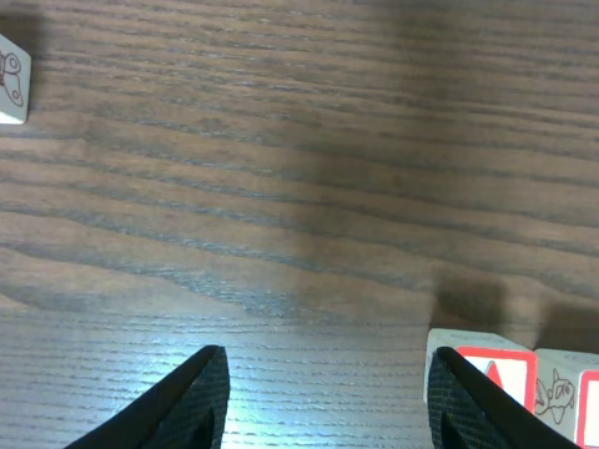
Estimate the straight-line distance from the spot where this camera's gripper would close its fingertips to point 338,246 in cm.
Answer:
7.7

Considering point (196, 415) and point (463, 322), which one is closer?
point (196, 415)

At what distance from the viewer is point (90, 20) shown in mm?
175

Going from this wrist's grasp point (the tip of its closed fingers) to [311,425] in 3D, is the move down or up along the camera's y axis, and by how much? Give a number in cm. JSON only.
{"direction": "down", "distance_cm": 4.8}

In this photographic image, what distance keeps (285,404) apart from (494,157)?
135 millimetres

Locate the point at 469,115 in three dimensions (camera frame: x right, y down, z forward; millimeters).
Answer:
(73, -47, 168)

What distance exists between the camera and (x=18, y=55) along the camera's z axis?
0.17 metres

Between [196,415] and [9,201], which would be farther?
[9,201]

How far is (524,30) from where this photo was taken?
0.17 metres

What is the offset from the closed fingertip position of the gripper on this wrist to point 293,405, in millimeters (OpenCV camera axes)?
(-7, 40, 69)

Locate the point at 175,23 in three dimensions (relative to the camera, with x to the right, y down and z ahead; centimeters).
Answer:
(-5.2, -8.5, 17.4)

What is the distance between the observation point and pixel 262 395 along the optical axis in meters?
0.16

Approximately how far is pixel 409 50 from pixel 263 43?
0.06 meters

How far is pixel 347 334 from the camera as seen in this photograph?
6.48 inches

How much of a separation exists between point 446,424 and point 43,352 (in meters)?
0.16

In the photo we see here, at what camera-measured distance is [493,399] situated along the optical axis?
0.07 m

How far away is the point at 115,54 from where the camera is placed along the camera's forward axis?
0.571 feet

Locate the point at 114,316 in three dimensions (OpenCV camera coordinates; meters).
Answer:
(-0.075, 0.037, 0.168)

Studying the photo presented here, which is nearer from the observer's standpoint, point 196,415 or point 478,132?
point 196,415

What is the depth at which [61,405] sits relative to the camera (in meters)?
0.17

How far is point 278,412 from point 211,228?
3.12 inches

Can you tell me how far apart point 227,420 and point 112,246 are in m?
0.09

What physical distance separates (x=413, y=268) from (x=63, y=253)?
0.14 meters

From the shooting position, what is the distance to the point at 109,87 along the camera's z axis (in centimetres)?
17.3

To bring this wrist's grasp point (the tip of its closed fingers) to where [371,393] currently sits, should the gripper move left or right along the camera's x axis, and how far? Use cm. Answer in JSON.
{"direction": "right", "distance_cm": 2.4}
